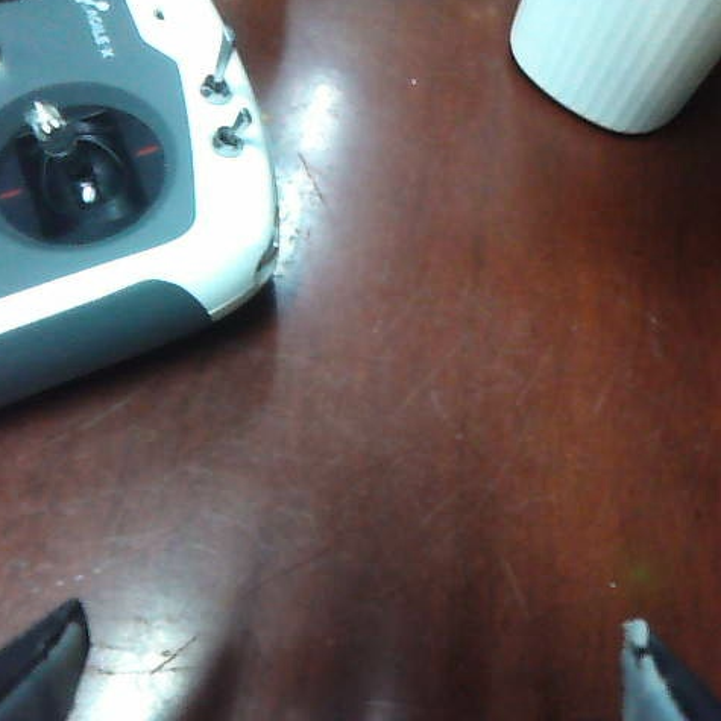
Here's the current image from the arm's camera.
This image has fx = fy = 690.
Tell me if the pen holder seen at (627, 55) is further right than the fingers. Yes.
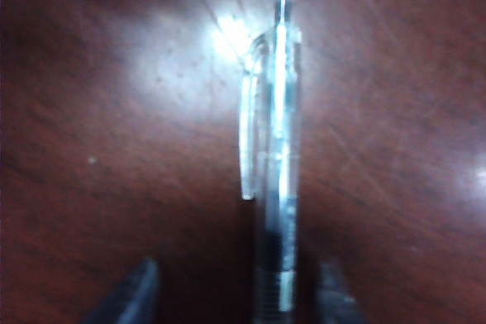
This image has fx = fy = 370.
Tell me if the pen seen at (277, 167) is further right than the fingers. Yes.
